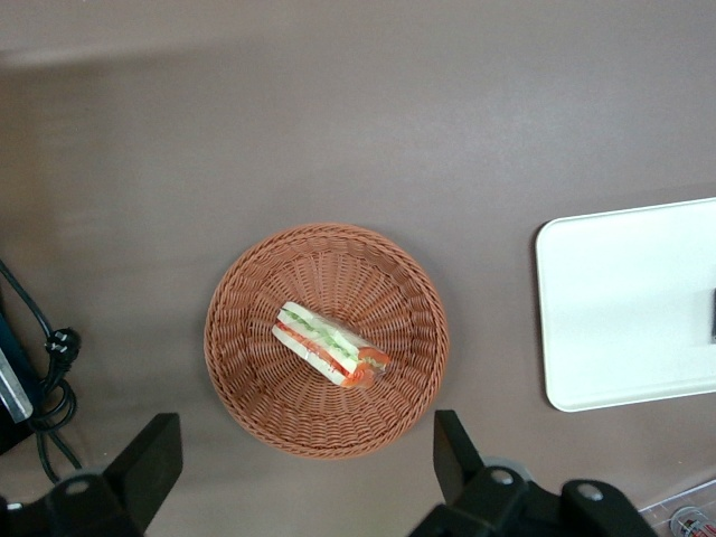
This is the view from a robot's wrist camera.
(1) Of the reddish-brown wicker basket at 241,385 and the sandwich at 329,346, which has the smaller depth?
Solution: the sandwich
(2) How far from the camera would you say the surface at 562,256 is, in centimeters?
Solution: 56.9 centimeters
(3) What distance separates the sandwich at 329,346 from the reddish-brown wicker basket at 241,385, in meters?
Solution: 0.153 meters
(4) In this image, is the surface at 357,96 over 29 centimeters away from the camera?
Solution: yes
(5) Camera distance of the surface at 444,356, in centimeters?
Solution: 52.8 centimeters
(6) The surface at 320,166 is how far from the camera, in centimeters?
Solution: 54.7 centimeters
